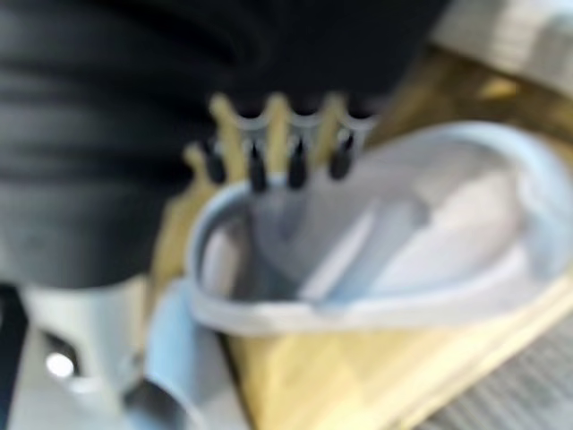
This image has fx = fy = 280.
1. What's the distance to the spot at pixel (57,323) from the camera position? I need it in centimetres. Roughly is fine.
9
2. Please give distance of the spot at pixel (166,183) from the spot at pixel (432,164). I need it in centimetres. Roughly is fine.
14
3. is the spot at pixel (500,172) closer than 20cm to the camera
Yes
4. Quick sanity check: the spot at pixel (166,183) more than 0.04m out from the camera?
Yes
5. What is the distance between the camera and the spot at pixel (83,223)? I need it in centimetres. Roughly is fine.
7
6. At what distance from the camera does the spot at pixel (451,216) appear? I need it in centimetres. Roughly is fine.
14
